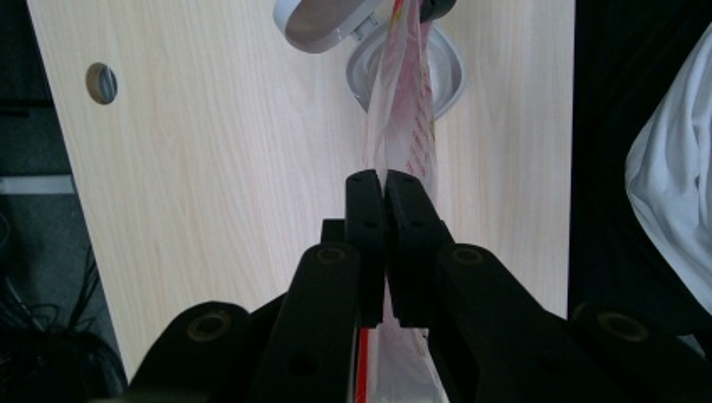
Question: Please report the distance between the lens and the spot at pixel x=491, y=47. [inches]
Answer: 12.7 inches.

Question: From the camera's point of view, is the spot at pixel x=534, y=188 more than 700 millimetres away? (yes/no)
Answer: No.

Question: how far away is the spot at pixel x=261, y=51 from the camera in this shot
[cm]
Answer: 37.9 centimetres.

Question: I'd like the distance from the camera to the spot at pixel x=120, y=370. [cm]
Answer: 140.8 centimetres.

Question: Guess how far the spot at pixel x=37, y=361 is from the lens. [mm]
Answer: 1346 millimetres.

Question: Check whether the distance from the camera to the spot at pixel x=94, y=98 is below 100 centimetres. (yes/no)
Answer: Yes.

